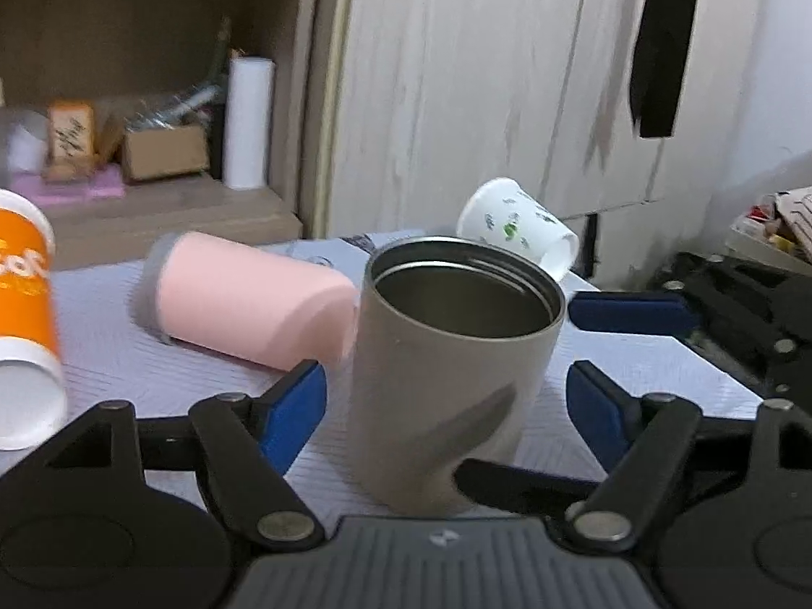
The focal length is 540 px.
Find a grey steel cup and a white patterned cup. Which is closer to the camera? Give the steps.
Grey steel cup: at (449, 376), depth ≈ 17.5 cm
White patterned cup: at (518, 224), depth ≈ 42.3 cm
Comparison: 17.5 < 42.3
Answer: grey steel cup
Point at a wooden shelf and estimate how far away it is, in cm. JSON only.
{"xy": [109, 87], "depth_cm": 72.8}
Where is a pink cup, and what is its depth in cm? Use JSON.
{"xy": [246, 304], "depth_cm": 26.5}
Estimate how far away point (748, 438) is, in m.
0.081
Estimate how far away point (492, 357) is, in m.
0.173
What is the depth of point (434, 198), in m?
0.774
